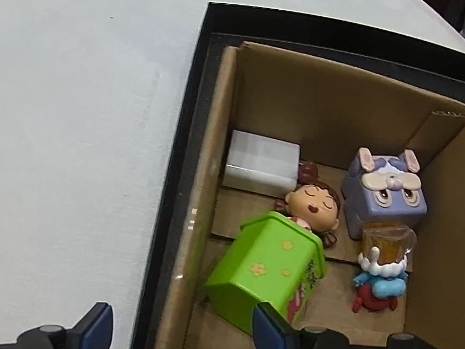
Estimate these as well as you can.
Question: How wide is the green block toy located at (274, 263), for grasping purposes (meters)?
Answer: 0.05 m

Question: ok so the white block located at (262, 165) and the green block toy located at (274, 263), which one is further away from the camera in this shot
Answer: the white block

